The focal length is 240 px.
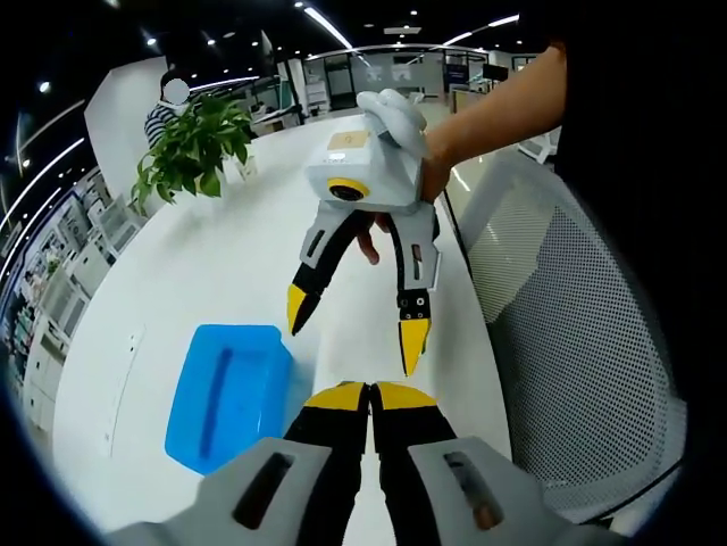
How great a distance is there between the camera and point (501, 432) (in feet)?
0.54

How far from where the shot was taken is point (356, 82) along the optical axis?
457.7cm

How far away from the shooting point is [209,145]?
0.41 m

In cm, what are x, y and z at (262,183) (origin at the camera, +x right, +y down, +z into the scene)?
(-32.6, -27.8, 65.4)

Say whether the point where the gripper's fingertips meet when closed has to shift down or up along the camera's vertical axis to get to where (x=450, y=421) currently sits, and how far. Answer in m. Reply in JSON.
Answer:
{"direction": "down", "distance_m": 0.079}

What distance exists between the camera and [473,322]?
0.837ft

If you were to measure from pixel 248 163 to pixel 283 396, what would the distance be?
69.9cm

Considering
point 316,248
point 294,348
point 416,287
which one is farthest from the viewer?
point 294,348

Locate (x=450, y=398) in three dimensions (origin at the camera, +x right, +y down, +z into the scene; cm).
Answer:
(7.9, 12.0, 20.0)

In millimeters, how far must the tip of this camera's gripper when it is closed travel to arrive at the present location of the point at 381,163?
121

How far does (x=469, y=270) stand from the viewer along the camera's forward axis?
12.31 inches

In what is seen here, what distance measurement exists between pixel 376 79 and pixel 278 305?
6.40 metres

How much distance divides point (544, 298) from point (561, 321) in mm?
42

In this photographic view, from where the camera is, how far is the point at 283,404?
21.0 cm

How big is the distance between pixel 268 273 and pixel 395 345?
0.758ft

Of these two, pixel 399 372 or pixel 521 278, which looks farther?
pixel 521 278

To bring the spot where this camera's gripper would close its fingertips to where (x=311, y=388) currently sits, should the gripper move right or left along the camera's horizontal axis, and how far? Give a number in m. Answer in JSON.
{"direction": "left", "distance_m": 0.063}

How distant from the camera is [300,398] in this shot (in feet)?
0.72

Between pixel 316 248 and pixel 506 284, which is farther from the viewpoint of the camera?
pixel 506 284

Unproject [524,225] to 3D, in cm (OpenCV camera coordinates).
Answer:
(21.7, -6.7, 28.0)

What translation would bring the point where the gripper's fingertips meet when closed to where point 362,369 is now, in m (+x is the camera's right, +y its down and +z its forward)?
(-0.009, 0.040, 0.120)

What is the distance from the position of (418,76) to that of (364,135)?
6.41 m

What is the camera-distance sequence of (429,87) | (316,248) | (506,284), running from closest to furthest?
(316,248), (506,284), (429,87)

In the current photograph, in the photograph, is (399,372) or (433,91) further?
(433,91)

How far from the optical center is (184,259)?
437 mm

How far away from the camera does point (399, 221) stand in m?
0.18

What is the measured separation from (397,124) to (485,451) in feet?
0.50
